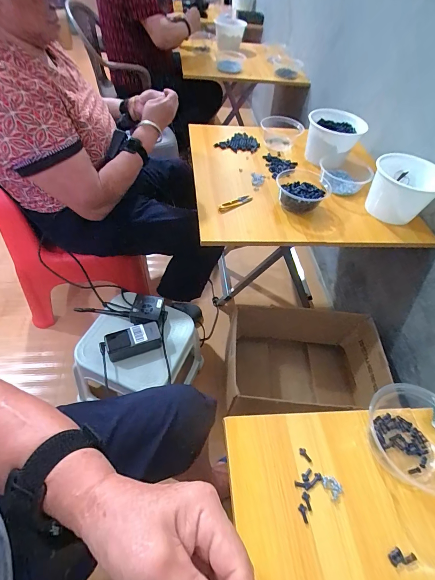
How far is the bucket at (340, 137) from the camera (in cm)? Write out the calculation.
Endpoints: (308, 130), (368, 130)
Real span ≈ 18.0 cm
Span in pixels = 368 − 308 = 60 px
Focal length ≈ 310 px
Depth = focal length × real span / span in pixels = 310 × 18.0 / 60 = 93.0 cm
